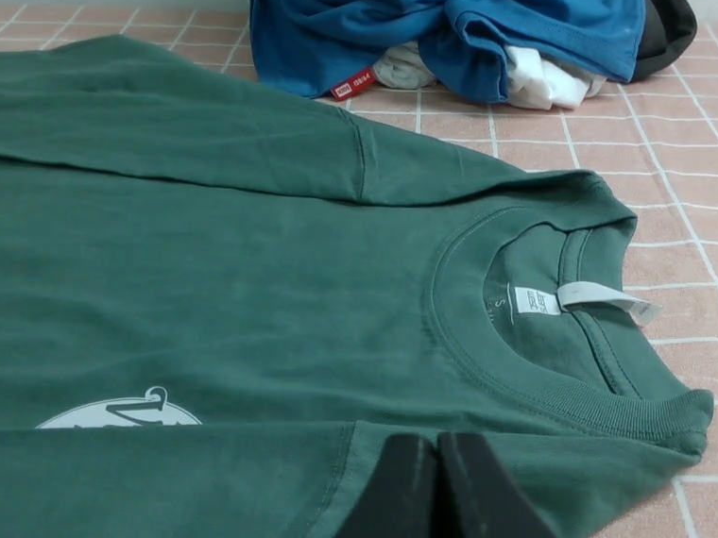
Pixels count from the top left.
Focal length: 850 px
### How far does pixel (x=387, y=383) sit from the collar at (x=569, y=392), in centimetres? Reply in plain English.
About 7.5cm.

### Pixel (x=15, y=289) and pixel (x=155, y=78): distance, in centimetres? Reply in plain English.
approx 20.5cm

### How much deeper does pixel (x=178, y=291) sit in the image than the collar at (x=569, y=392), in centimetres? Reply in plain English.
I'd say 6.4cm.

